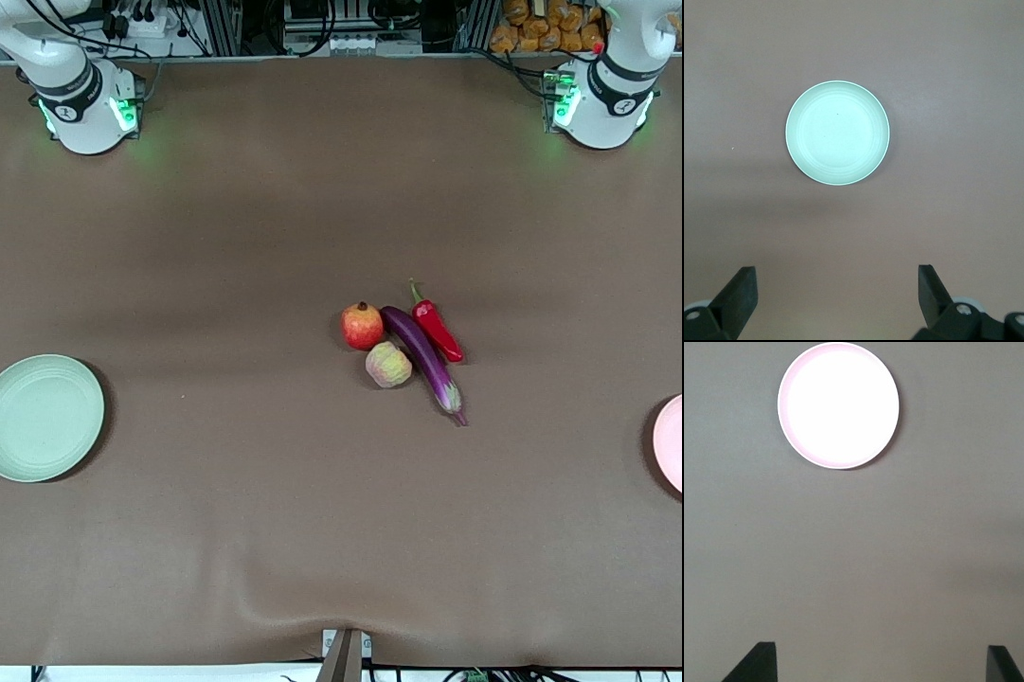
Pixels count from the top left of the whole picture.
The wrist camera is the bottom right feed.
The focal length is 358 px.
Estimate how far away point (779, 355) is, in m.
0.587
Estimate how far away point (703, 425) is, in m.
0.611
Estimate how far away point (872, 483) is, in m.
0.617
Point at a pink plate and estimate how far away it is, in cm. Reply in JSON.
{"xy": [839, 406], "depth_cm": 59.0}
